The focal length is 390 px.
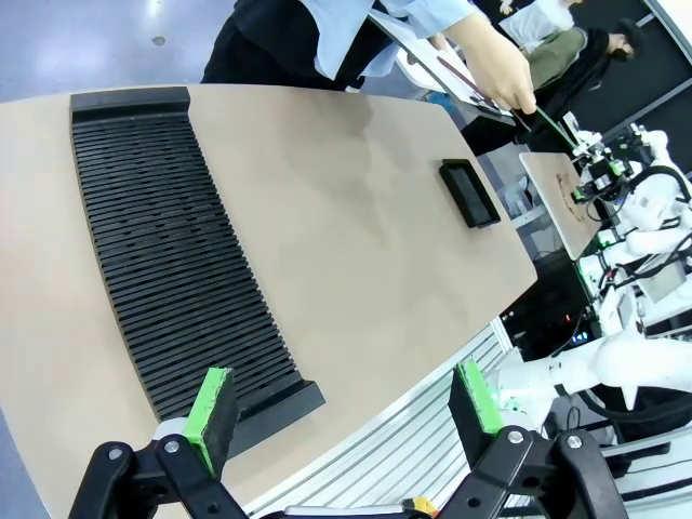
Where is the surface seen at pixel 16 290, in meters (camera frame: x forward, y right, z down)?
(0.311, -0.349, 0.026)

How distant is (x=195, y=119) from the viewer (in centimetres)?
55.1

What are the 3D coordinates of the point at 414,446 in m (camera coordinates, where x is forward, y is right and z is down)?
(0.740, 0.142, 0.371)

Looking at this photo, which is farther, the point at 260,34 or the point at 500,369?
the point at 500,369

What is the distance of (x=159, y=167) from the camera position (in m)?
0.460

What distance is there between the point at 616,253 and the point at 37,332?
83.92 inches

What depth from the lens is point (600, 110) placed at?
137.46 inches

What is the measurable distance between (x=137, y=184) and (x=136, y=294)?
0.470ft

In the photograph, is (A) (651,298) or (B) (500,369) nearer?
(B) (500,369)

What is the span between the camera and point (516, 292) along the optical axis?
36.57 inches

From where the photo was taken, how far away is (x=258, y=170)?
0.590 m

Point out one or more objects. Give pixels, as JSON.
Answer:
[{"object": "PCB", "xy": [551, 120]}]

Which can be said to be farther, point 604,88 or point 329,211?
point 604,88

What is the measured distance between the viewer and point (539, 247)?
2.591 meters

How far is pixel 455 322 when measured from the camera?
2.404 feet

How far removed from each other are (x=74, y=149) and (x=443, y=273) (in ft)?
2.224

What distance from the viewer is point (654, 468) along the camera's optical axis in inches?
74.88

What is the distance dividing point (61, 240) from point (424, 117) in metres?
0.921
